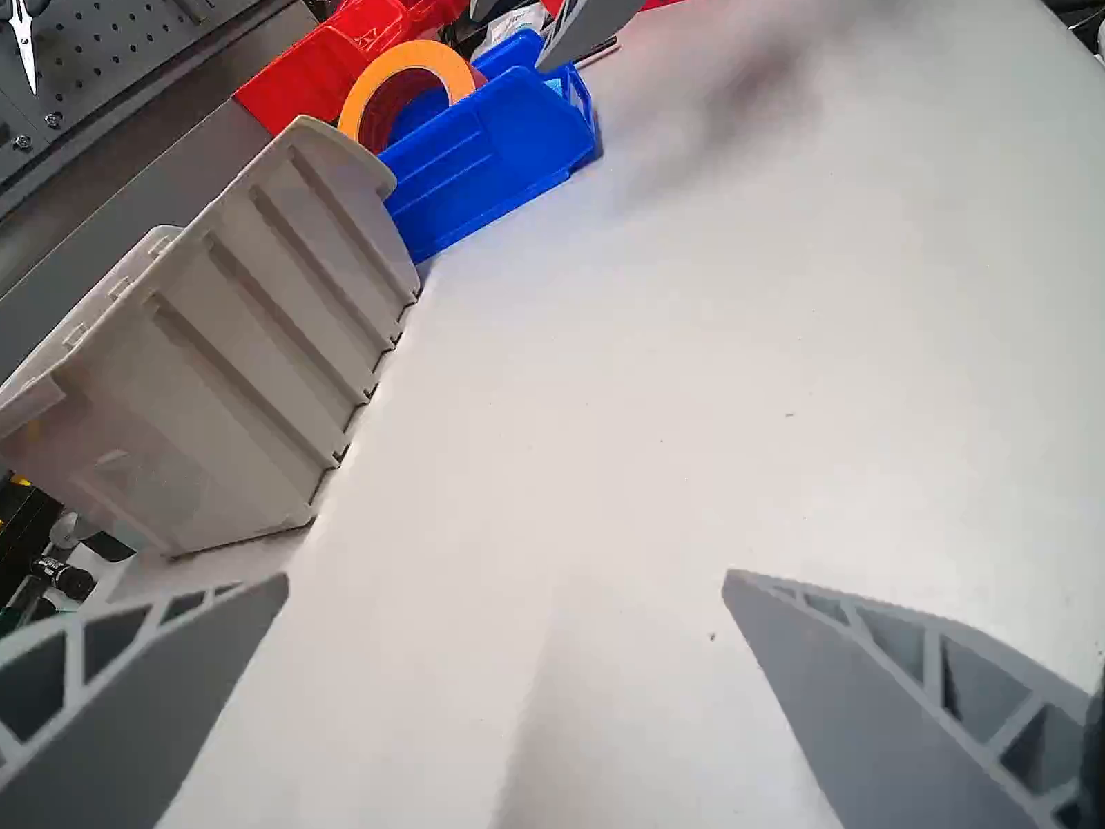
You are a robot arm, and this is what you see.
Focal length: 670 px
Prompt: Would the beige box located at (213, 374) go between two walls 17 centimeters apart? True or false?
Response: false

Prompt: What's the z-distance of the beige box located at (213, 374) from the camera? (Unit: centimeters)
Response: Somewhere near 27.8 centimeters.

